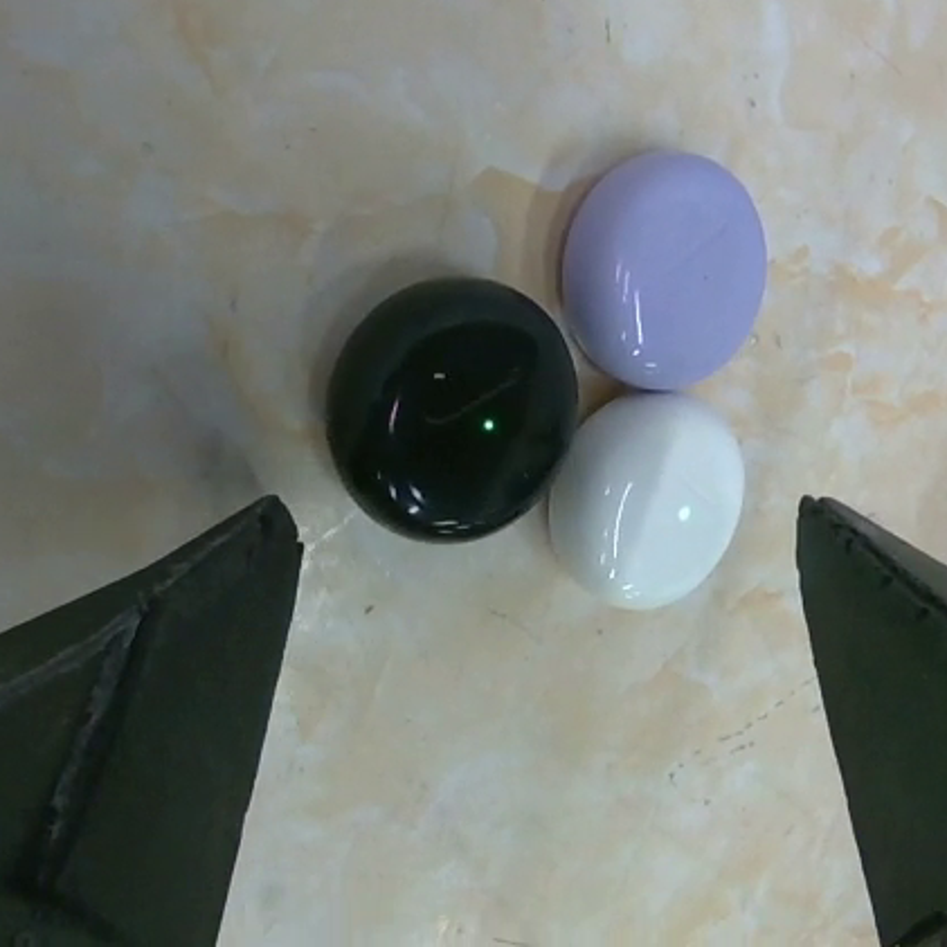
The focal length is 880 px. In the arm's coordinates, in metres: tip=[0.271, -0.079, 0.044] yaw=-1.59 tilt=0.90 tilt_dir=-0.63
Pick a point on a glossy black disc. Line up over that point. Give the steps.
Glossy black disc: pixel (455, 385)
Where the gripper would land: (505, 502)
Gap right in the picture: about -0.010 m
Gap up in the picture: about 0.023 m
Picture right, in the arm's axes = (cos(yaw), sin(yaw)) = (cos(-1.59), sin(-1.59)) = (-0.019, -1.000)
Picture up, in the arm's axes = (-sin(yaw), cos(yaw)) = (1.000, -0.019)
Move = gap right * picture right + gap up * picture up = -0.010 * (-0.019, -1.000) + 0.023 * (1.000, -0.019) = (0.023, 0.010) m
Goal = tip + move = (0.271, -0.079) + (0.023, 0.010) = (0.294, -0.069) m
Length of the move = sqrt(0.023^2 + 0.010^2) = 0.025 m
Lined up before the move (within 0.02 m)? 0.025 >= 0.02, so no
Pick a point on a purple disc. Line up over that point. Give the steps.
Purple disc: pixel (664, 255)
Where the gripper would land: (505, 502)
Gap right in the picture: about 0.037 m
Gap up in the picture: about 0.045 m
Picture right, in the arm's axes = (cos(yaw), sin(yaw)) = (cos(-1.59), sin(-1.59)) = (-0.019, -1.000)
Picture up, in the arm's axes = (-sin(yaw), cos(yaw)) = (1.000, -0.019)
Move = gap right * picture right + gap up * picture up = 0.037 * (-0.019, -1.000) + 0.045 * (1.000, -0.019) = (0.044, -0.038) m
Goal = tip + move = (0.271, -0.079) + (0.044, -0.038) = (0.315, -0.117) m
Length of the move = sqrt(0.044^2 + (-0.038)^2) = 0.058 m
Lined up before the move (within 0.02 m)? 0.058 >= 0.02, so no
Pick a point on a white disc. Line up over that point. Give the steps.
White disc: pixel (646, 502)
Where the gripper would land: (505, 502)
Gap right in the picture: about 0.035 m
Gap up in the picture: about -0.006 m
Picture right, in the arm's axes = (cos(yaw), sin(yaw)) = (cos(-1.59), sin(-1.59)) = (-0.019, -1.000)
Picture up, in the arm's axes = (-sin(yaw), cos(yaw)) = (1.000, -0.019)
Move = gap right * picture right + gap up * picture up = 0.035 * (-0.019, -1.000) + (-0.006) * (1.000, -0.019) = (-0.007, -0.035) m
Goal = tip + move = (0.271, -0.079) + (-0.007, -0.035) = (0.264, -0.114) m
Length of the move = sqrt((-0.007)^2 + (-0.035)^2) = 0.036 m
Lined up before the move (within 0.02 m)? 0.036 >= 0.02, so no
